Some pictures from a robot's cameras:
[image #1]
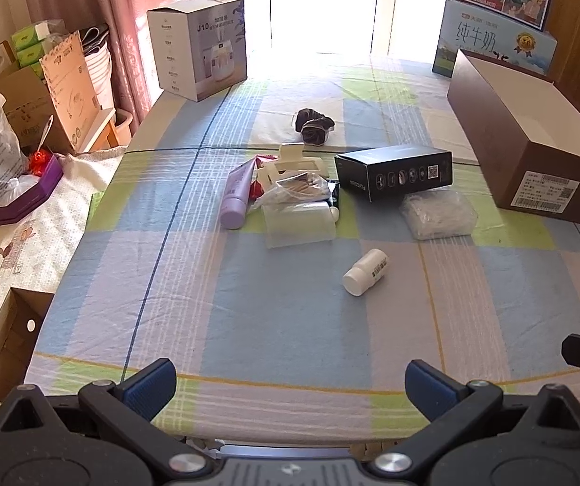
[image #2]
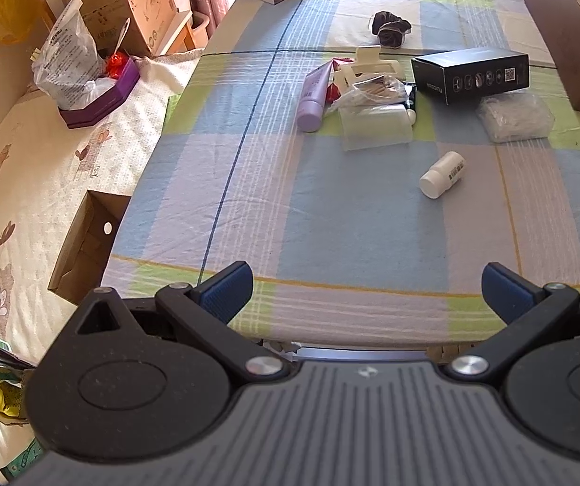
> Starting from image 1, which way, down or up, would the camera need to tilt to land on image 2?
down
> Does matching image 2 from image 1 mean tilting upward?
no
